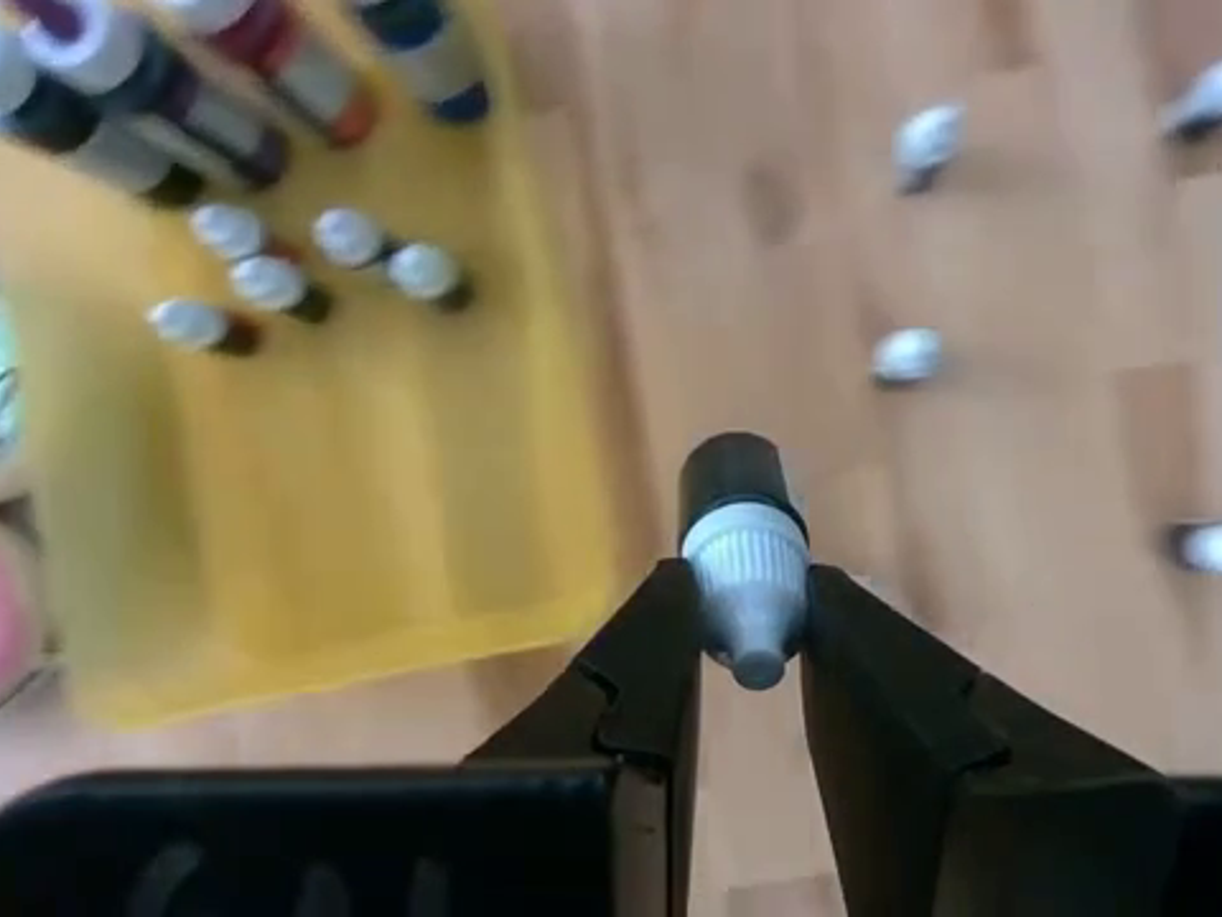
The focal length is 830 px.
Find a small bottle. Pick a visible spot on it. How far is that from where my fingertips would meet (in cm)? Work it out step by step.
Where the fingertips would meet: pixel (770, 610), depth ≈ 11.0 cm
Small bottle: pixel (271, 284), depth ≈ 30.2 cm
Ahead = object depth - fingertip depth = 30.2 - 11.0 = 19.2 cm
Right of the fingertips ≈ -16.6 cm
Down from the fingertips ≈ -8.6 cm
Straight-line distance = sqrt(ahead^2 + right^2 + down^2) = sqrt(19.2^2 + (-16.6)^2 + (-8.6)^2) = 26.8 cm
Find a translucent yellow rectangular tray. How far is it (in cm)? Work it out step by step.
Location: (327, 500)
Edge pixels: (25, 406), (566, 295)
Apparent span = sqrt((566 - 25)^2 + (406 - 295)^2) = 552 px
True span ≈ 20.8 cm
Distance = focal length * true span / apparent span = 830 * 20.8 / 552 = 31.3 cm
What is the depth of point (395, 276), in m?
0.30
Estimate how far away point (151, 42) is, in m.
0.26
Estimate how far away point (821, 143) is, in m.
0.33
